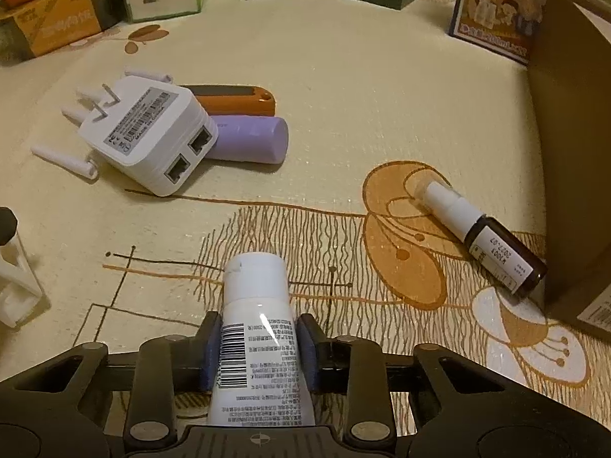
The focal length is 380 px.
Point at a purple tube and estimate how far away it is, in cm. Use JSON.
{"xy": [250, 138], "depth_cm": 21.7}
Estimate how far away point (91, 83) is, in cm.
32.9
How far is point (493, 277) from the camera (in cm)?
17.7
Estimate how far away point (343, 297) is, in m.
0.176
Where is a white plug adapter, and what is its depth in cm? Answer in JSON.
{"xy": [152, 129], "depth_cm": 19.4}
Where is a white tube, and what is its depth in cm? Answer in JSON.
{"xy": [259, 389], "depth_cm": 10.6}
